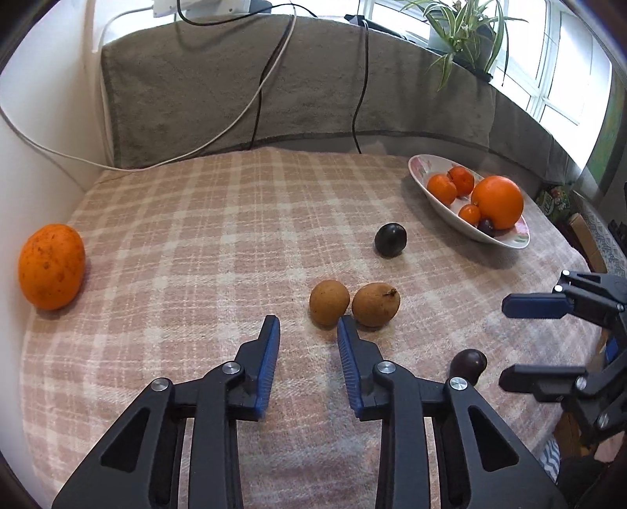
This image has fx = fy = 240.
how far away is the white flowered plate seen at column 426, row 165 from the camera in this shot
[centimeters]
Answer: 27.4 cm
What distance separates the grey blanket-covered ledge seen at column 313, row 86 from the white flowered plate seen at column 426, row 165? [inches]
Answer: 7.2 in
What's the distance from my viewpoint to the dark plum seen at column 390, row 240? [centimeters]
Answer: 17.8 cm
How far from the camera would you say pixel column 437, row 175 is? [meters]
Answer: 0.232 m
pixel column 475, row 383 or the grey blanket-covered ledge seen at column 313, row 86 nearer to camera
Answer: Pixel column 475, row 383
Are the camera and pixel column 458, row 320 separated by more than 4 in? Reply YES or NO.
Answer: YES
